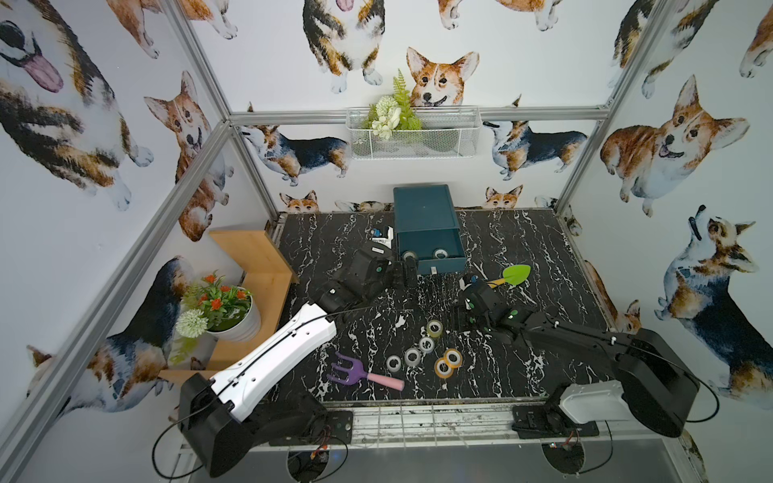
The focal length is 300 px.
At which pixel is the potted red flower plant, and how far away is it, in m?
(232, 314), 0.781 m
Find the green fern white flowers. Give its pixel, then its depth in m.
(389, 114), 0.809 m
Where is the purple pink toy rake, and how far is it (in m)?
(354, 374), 0.838 m
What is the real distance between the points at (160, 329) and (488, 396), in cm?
81.6
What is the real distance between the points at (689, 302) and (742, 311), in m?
0.114
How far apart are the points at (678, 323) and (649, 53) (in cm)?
70.7
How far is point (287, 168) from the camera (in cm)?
110.9
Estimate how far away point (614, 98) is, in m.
0.913
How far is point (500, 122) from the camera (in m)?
0.994
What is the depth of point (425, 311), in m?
0.959
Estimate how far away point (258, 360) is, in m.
0.438
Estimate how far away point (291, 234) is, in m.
1.179
